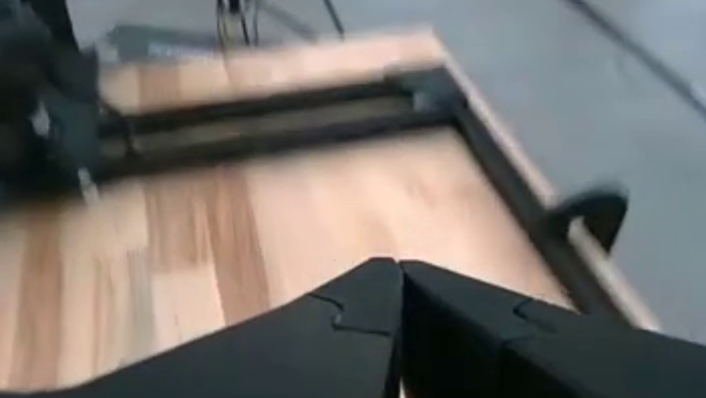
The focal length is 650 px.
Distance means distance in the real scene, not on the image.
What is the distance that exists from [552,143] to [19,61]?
69.53 inches

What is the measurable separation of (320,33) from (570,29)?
37.42 inches

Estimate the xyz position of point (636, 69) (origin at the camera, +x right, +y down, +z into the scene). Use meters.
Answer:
(0.993, -0.456, 2.305)

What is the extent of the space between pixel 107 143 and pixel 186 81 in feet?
0.382

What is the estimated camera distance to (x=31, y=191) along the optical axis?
1.607 ft

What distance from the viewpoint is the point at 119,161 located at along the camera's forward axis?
51.9cm

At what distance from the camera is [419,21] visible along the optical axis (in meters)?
2.523

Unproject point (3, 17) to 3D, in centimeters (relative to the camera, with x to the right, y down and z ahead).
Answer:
(-22.9, -11.9, 41.8)

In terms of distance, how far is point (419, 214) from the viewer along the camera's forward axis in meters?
0.502

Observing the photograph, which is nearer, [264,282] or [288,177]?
[264,282]

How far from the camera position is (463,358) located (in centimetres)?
7.6

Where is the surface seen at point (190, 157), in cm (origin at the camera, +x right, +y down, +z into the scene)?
(-13.3, -3.4, 53.1)

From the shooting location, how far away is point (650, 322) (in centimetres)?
42.5

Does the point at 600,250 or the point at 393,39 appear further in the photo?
the point at 393,39

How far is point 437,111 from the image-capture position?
1.878ft

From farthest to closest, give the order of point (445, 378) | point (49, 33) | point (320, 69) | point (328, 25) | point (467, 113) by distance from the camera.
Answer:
point (328, 25) > point (320, 69) > point (467, 113) > point (49, 33) > point (445, 378)

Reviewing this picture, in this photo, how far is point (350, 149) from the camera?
1.831 feet

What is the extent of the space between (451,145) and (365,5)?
2171 mm

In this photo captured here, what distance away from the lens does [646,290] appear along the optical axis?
1.598 meters

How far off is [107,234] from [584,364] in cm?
46.5

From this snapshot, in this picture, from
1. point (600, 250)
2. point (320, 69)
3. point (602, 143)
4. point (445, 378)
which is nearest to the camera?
point (445, 378)

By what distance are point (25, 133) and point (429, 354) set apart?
473 mm
